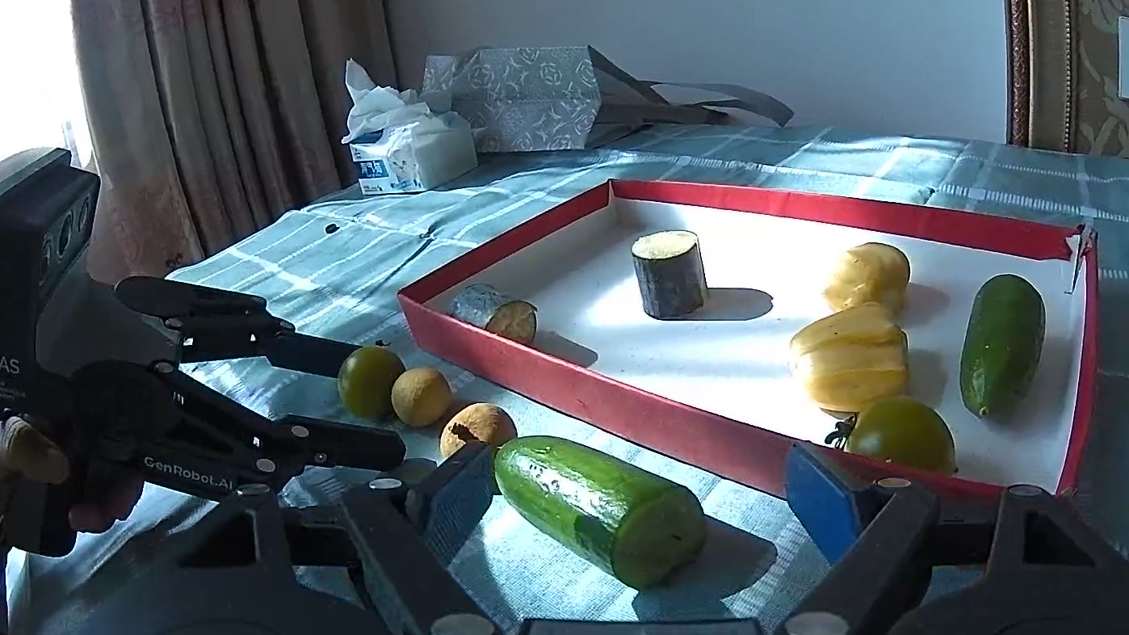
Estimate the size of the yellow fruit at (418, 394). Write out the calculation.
True size ≈ 2.5 cm
Edges: (404, 372), (436, 420)
Size in the image = sqrt((436 - 404)^2 + (420 - 372)^2) = 58 px
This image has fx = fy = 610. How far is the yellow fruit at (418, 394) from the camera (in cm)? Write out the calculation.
Distance from the camera = focal length * true size / size in the image = 610 * 2.5 / 58 = 26.3 cm
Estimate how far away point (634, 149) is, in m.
0.628
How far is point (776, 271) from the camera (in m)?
0.323
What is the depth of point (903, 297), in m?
0.266
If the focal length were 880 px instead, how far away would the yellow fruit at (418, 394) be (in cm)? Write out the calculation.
Distance from the camera = focal length * true size / size in the image = 880 * 2.5 / 58 = 37.9 cm
